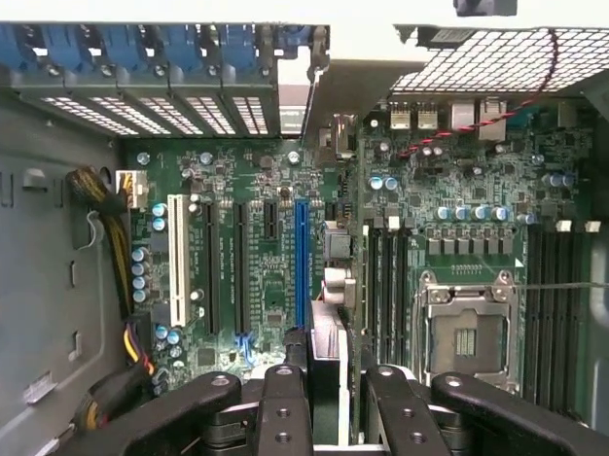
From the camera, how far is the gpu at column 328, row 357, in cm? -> 11.8 cm
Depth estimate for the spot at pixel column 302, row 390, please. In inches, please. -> 3.8 in
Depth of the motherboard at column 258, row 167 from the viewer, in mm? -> 257 mm
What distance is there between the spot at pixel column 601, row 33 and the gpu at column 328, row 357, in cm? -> 15.4 cm
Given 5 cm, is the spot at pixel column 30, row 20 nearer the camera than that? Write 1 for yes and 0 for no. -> 0
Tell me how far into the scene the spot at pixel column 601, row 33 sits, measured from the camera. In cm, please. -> 14.1 cm
